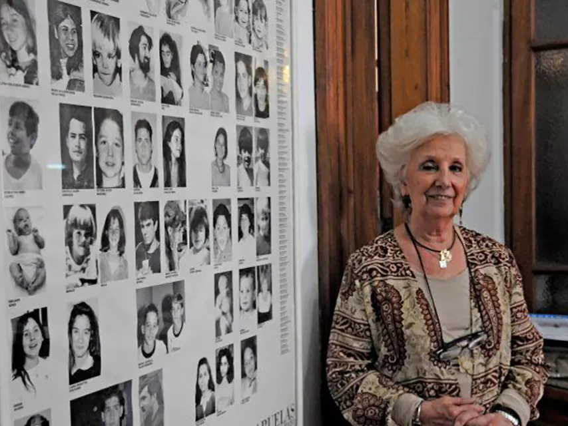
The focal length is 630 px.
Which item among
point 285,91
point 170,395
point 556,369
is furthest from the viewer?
point 556,369

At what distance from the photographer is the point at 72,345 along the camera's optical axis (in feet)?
2.59

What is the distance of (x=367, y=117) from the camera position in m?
1.62

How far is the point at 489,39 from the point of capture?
80.3 inches

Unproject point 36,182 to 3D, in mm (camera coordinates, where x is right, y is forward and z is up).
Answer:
(-289, 737, 36)

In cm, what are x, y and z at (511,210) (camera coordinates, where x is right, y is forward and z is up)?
(74, 206, 1)

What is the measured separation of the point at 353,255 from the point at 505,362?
1.37 feet

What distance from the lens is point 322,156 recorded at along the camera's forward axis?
149cm

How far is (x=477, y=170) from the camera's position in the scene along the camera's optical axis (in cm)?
150

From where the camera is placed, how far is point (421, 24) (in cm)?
175

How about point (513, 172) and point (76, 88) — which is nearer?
point (76, 88)

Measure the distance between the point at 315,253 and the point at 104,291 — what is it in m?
0.73

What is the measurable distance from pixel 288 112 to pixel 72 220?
63 cm

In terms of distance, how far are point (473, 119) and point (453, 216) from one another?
23 centimetres

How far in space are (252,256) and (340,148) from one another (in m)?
0.48

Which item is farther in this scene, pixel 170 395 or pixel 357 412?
pixel 357 412

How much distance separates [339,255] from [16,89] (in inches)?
38.9

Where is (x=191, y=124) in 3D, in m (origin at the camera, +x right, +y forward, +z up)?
(-0.15, 1.00, 0.14)

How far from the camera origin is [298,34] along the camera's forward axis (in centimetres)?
138

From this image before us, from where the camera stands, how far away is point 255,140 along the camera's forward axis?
3.91 ft

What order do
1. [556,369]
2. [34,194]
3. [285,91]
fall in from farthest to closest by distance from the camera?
[556,369], [285,91], [34,194]

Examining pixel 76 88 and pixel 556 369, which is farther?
pixel 556 369

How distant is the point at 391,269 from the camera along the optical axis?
1375 mm
